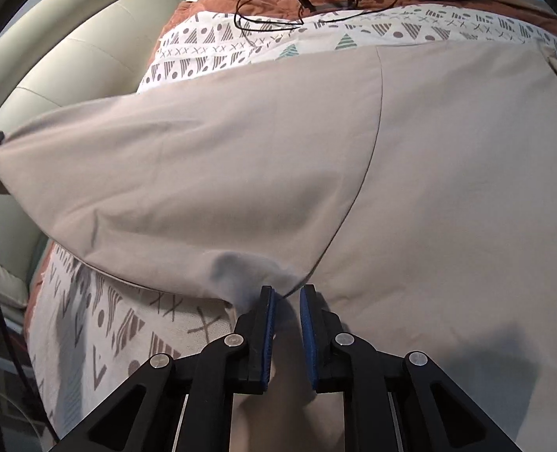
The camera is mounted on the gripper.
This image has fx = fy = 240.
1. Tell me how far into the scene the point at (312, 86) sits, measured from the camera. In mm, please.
204 millimetres.
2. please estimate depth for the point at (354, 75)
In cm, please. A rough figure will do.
19 centimetres.
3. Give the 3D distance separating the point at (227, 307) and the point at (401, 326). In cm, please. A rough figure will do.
9 centimetres.
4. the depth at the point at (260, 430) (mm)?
85 millimetres.
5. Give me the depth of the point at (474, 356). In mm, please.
65 millimetres.
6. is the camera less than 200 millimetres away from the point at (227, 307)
Yep.
